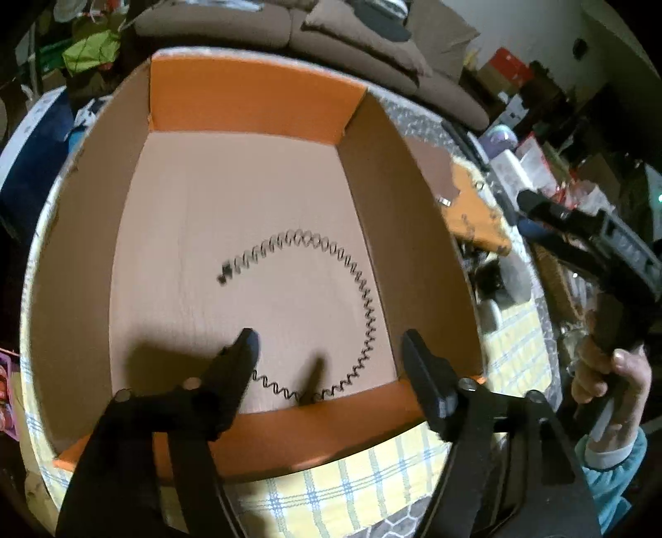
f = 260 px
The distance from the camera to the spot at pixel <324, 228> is 0.243 meters.
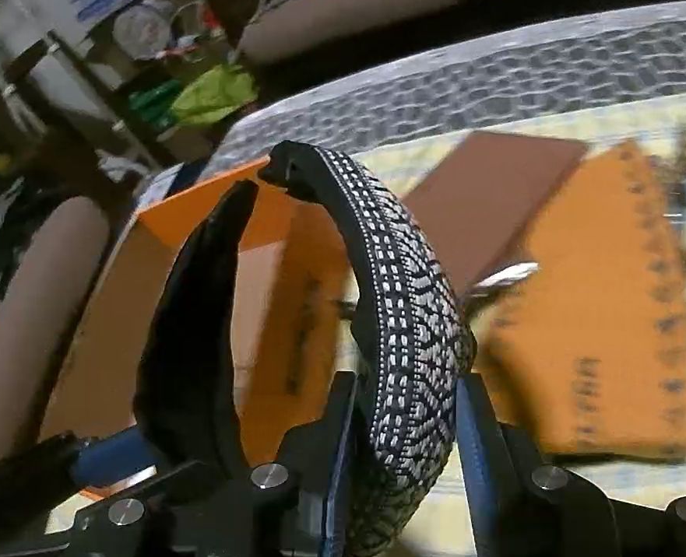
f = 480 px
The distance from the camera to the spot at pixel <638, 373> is 0.204 meters.
